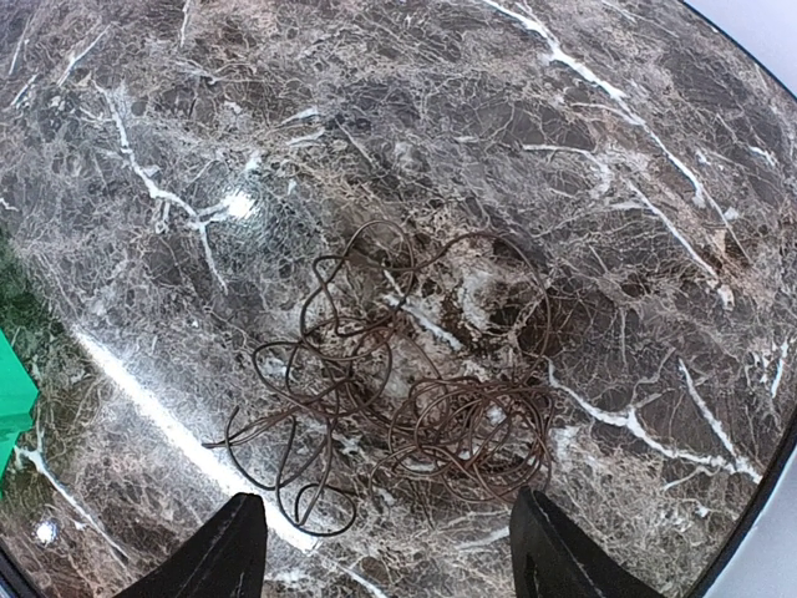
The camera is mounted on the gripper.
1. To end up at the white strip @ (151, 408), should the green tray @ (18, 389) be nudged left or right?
right
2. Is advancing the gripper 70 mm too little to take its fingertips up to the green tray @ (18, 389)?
yep
